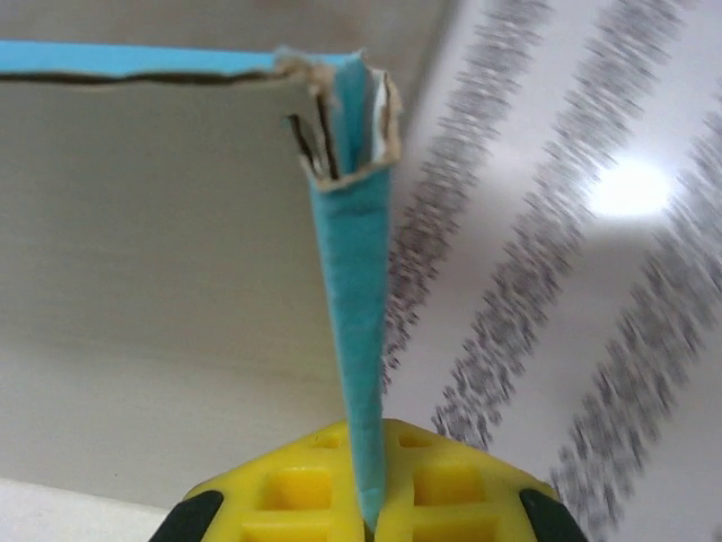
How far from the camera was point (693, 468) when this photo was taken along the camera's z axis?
0.408 m

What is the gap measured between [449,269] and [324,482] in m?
0.473

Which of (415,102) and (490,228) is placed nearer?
(490,228)

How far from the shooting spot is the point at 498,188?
51.4cm

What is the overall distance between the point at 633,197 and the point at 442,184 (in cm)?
20.4

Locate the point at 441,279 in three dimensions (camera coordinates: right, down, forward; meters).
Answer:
(0.096, 0.004, 0.532)

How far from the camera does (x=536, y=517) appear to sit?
2.25 inches

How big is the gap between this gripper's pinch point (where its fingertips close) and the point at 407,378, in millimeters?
456

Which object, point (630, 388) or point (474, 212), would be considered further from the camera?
point (474, 212)

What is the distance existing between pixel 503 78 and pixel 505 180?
0.125 metres

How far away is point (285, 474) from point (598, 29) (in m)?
0.581

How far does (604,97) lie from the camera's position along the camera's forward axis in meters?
0.475

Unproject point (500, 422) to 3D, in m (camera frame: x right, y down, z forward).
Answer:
(0.153, 0.161, 0.485)

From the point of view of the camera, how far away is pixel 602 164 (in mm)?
469

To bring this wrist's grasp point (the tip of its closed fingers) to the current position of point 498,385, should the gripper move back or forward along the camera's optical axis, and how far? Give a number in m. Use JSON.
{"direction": "forward", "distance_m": 0.398}

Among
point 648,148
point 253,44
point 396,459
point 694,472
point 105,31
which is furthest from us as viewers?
point 648,148

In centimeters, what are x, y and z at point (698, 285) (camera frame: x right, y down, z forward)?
(32.5, 0.9, 42.2)

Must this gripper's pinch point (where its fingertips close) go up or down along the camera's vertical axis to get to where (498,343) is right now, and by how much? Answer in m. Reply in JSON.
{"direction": "down", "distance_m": 0.041}

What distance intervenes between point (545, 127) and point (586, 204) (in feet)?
0.331

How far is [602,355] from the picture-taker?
45.1 cm

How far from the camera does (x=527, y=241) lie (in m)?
0.495

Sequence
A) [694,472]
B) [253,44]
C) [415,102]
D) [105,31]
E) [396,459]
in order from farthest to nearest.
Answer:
[415,102]
[694,472]
[253,44]
[105,31]
[396,459]

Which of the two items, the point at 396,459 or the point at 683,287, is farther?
the point at 683,287

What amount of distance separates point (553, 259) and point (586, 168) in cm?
10.3

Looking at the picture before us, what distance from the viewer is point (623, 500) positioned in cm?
42.8

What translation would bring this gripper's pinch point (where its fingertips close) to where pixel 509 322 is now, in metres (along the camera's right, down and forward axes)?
(0.164, 0.016, 0.400)

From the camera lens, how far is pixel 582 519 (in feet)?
1.447
